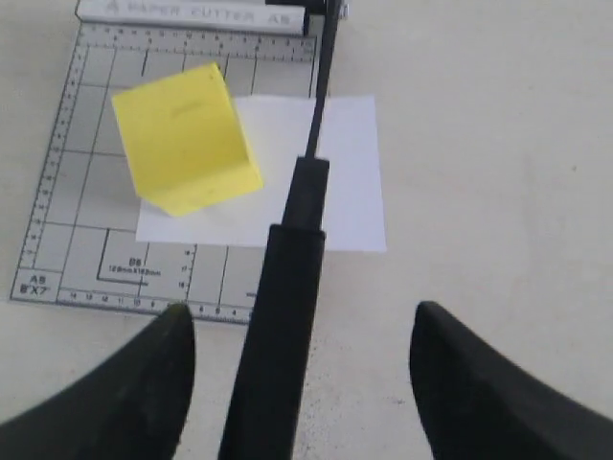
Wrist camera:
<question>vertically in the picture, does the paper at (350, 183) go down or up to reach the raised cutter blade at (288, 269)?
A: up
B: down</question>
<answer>B</answer>
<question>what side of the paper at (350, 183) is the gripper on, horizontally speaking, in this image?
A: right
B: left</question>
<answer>B</answer>
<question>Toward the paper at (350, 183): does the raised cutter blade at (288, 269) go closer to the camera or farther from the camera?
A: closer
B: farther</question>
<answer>B</answer>
